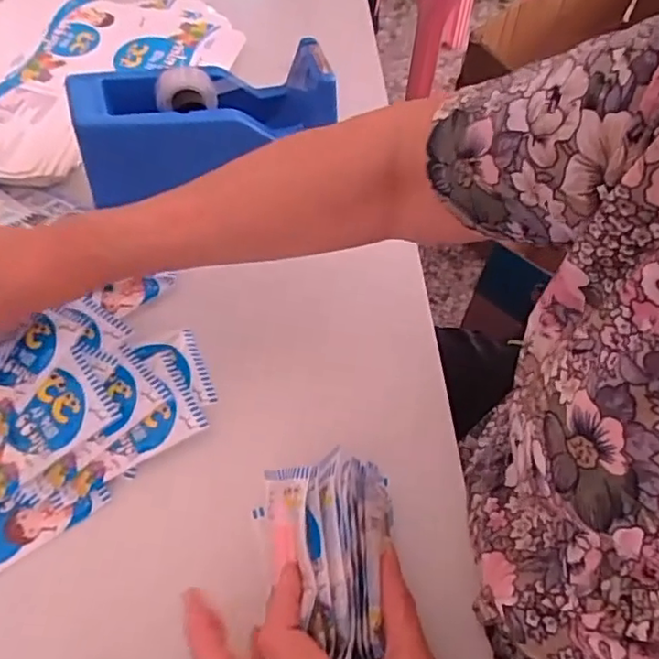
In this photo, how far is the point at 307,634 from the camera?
0.30m

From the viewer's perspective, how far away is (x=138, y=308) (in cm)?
45.5

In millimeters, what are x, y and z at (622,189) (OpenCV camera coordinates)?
(119, -57, 241)

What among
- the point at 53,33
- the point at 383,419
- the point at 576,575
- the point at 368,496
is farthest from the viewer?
the point at 53,33

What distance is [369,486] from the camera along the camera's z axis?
0.35m

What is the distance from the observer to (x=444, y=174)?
309 mm

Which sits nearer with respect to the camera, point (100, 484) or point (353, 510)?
point (353, 510)

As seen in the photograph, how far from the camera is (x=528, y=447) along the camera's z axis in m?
0.31

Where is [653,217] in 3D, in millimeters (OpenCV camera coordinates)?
(133, -46, 242)

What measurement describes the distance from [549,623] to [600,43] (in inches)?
10.33

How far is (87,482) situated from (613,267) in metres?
0.33

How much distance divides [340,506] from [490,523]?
83mm

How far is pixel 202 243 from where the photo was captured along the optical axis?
368 millimetres

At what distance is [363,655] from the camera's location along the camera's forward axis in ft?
0.97

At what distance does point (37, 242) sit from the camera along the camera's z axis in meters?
0.35

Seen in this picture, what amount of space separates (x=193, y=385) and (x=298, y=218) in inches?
5.56

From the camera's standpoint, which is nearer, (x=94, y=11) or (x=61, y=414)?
(x=61, y=414)

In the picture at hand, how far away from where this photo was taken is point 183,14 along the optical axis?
2.024 feet

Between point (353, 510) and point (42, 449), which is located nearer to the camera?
point (353, 510)

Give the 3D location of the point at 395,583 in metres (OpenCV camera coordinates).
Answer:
(0.036, 0.138, 0.330)

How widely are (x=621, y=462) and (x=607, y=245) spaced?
9.3 cm

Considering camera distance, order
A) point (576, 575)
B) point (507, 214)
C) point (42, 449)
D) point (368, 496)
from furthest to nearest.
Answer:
point (42, 449)
point (368, 496)
point (507, 214)
point (576, 575)

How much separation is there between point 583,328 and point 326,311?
0.771 ft
